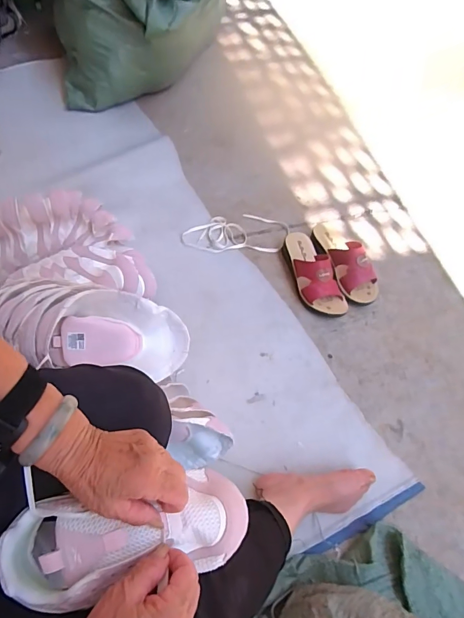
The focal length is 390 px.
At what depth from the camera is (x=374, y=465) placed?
29.57 inches

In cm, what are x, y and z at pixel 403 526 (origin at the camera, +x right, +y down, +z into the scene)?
(29.3, 38.6, 69.8)

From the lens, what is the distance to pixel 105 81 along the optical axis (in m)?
1.073

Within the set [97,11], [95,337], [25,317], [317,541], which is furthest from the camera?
[97,11]

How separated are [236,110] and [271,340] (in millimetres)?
739

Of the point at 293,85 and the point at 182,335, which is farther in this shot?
the point at 293,85

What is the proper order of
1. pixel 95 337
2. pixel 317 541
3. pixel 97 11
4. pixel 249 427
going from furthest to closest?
pixel 97 11, pixel 249 427, pixel 317 541, pixel 95 337

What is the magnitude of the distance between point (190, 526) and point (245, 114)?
1.153 meters

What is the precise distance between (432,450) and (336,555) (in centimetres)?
28.4

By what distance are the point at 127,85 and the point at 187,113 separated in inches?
7.24

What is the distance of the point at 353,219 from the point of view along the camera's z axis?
108.7 centimetres

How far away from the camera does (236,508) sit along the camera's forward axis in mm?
354

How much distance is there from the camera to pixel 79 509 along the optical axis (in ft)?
1.008

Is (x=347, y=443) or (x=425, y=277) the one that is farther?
(x=425, y=277)

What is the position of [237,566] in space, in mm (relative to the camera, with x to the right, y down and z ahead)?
(5, 283, 401)

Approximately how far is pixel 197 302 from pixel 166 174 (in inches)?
14.92

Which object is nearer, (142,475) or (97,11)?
(142,475)

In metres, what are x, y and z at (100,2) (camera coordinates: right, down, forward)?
(-0.323, -0.708, 0.989)

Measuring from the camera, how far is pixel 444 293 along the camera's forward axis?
0.979 m

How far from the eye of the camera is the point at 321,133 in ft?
3.957

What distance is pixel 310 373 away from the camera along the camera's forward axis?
0.827m

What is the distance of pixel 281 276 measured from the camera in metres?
0.948

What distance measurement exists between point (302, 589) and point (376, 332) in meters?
0.533
